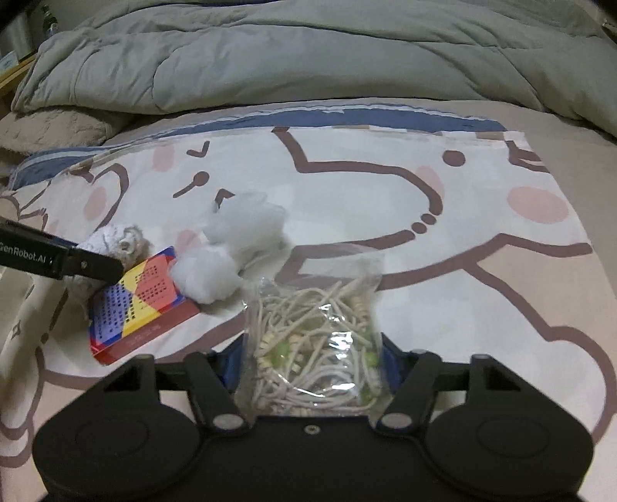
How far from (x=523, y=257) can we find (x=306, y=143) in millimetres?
211

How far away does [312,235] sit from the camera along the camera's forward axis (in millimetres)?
205

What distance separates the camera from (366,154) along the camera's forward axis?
0.805 feet

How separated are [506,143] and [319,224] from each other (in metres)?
0.229

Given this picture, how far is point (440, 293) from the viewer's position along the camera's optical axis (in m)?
0.170

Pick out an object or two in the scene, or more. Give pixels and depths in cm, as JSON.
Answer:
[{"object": "rumpled grey duvet", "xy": [308, 58], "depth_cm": 35.0}]

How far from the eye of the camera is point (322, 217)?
0.698 ft

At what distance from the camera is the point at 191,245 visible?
20.8 centimetres

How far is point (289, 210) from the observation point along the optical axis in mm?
218

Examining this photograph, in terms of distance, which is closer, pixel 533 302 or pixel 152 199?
pixel 533 302

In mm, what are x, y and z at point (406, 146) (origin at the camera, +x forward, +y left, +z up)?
(252, -89, 119)

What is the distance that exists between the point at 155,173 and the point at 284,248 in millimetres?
172

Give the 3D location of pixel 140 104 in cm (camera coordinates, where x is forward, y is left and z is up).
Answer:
(39.0, 31.8, 30.0)

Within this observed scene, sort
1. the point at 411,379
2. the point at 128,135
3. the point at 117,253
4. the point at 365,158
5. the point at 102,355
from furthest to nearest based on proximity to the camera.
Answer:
the point at 128,135 → the point at 365,158 → the point at 117,253 → the point at 102,355 → the point at 411,379

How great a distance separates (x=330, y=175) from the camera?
0.767 ft

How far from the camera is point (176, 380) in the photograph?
79 mm

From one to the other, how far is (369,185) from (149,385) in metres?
0.212

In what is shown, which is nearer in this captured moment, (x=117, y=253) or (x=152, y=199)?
(x=117, y=253)
